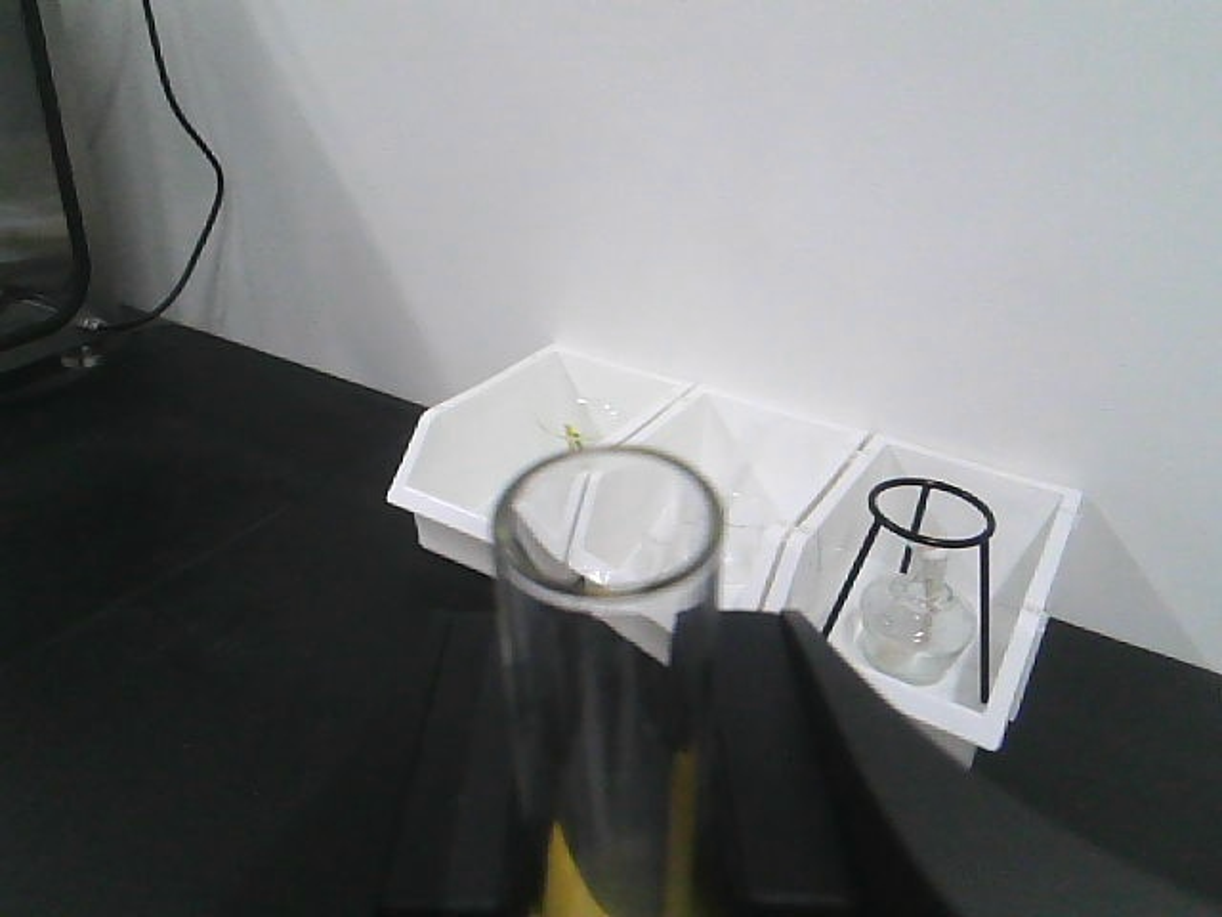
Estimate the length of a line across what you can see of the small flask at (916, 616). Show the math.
Physical span ~ 7.6 cm
Edge pixels: (885, 577), (952, 663)
Span in the image = sqrt((952 - 885)**2 + (663 - 577)**2) = 109 px
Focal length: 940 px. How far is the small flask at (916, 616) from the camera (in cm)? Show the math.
Distance = focal length * physical span / span in the image = 940 * 7.6 / 109 = 65.5 cm
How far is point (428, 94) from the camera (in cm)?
87.3
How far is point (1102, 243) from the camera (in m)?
0.633
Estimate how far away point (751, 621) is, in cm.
11.1
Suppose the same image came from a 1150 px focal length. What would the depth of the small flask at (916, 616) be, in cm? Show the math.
Distance = focal length * physical span / span in the image = 1150 * 7.6 / 109 = 80.2 cm
